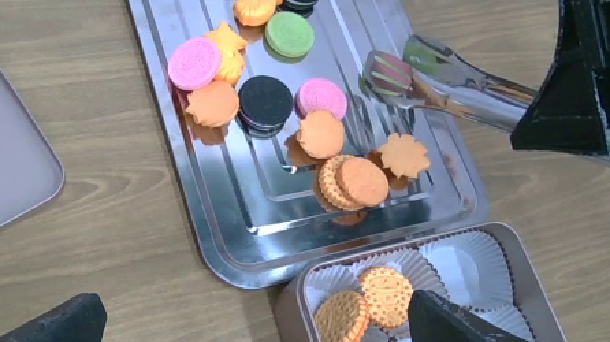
Query: If a gradient fades the image to black at its top edge, which of the round orange cookie located at 342,319 or the orange flower cookie located at 257,2 would be dimmed more?
Result: The orange flower cookie.
Query: With the picture turned half a revolution, where would the round orange cookie located at 342,319 lie relative to the gripper, left or right?
Result: Left.
Query: If a gradient fades the image to black at its top edge, which of the round orange cookie located at 342,319 or the orange flower cookie located at 257,2 would be dimmed more?
Result: The orange flower cookie.
Query: To close the horizontal gap between the round orange cookie located at 342,319 and the gripper by moving only the gripper, should it be shifted right or left?
Result: Right.
